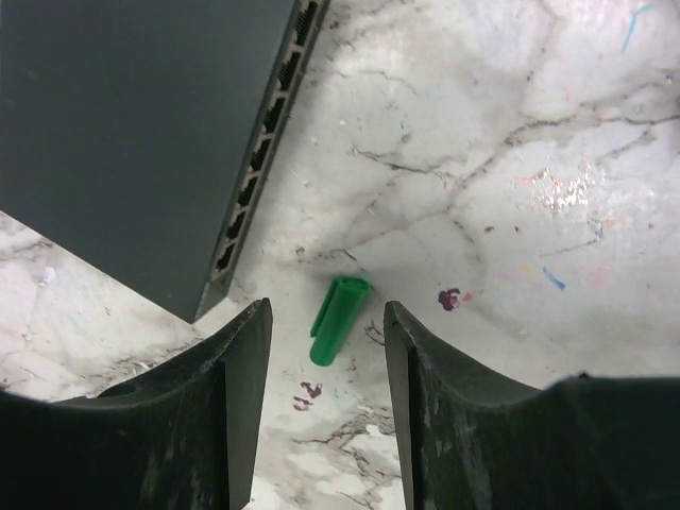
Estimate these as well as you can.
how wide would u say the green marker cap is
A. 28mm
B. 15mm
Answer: B
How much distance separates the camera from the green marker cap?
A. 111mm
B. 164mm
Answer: B
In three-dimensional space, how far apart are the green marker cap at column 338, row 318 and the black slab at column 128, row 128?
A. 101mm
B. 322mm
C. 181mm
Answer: A
